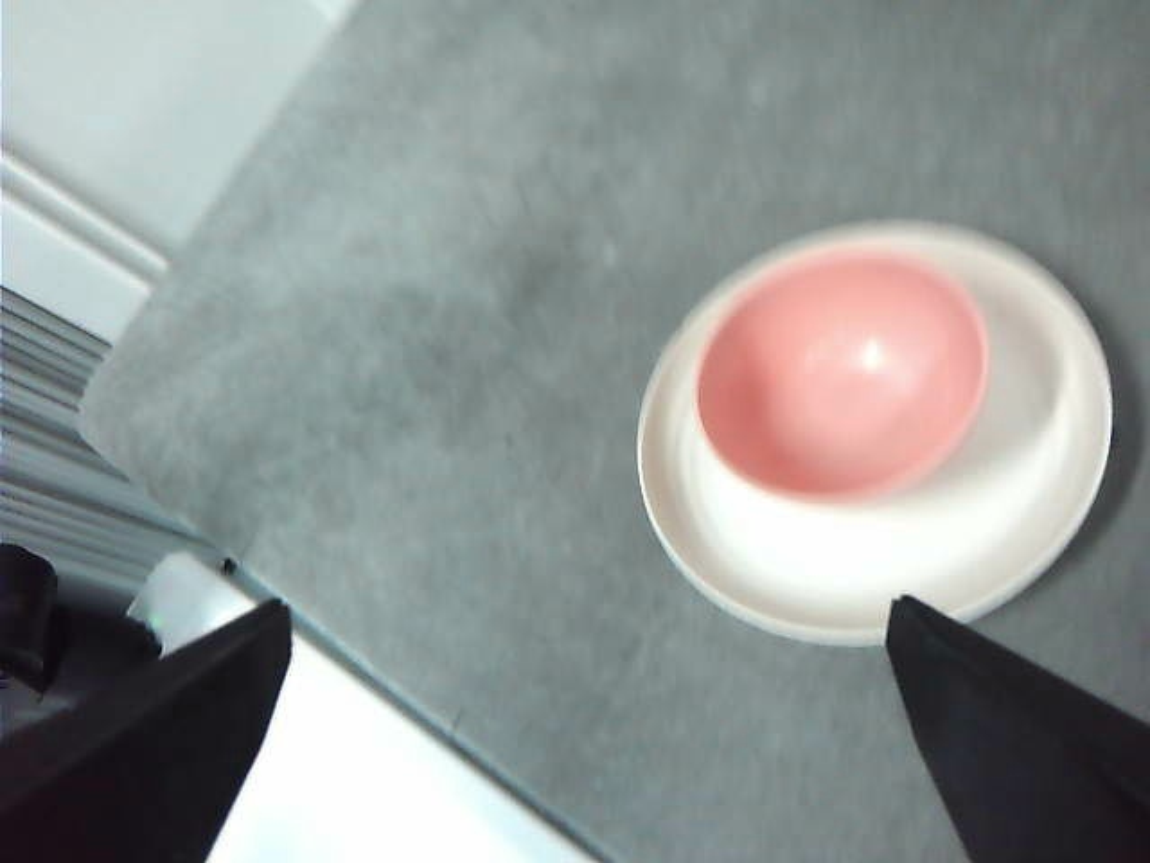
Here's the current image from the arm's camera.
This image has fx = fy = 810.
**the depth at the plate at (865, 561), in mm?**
The camera is 353mm from the plate at (865, 561).

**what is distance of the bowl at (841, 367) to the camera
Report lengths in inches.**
It's about 15.8in away.

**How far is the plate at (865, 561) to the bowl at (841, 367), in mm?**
It's about 100mm.

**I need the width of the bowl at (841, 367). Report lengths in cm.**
11.9cm

